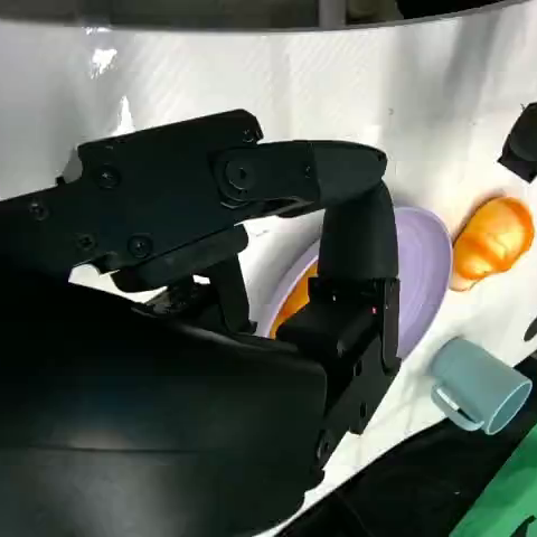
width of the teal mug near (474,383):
11 centimetres.
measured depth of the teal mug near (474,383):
48 centimetres.
